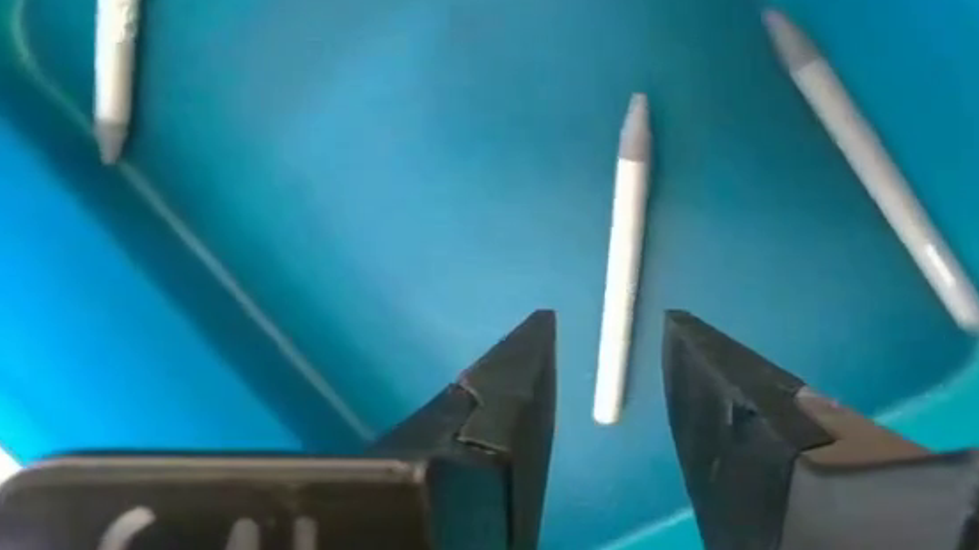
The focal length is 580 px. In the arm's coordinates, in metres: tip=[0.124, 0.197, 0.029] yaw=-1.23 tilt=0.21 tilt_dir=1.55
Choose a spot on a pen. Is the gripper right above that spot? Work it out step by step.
Pen: at (816, 80)
Spot straight below the gripper: (637, 269)
Gap right in the picture ≈ 0.039 m
Gap up in the picture ≈ 0.048 m
Picture right, in the arm's axes = (cos(yaw), sin(yaw)) = (cos(-1.23), sin(-1.23)) = (0.334, -0.942)
Picture up, in the arm's axes = (-sin(yaw), cos(yaw)) = (0.942, 0.334)
Move = gap right × picture right + gap up × picture up = 0.039 × (0.334, -0.942) + 0.048 × (0.942, 0.334) = (0.058, -0.021) m
New position = tip + move = (0.124, 0.197) + (0.058, -0.021) = (0.182, 0.176) m
Distance to move = √(0.058² + (-0.021)²) = 0.062 m
Lined up (within 0.02 m)? 0.062 ≥ 0.02, so no
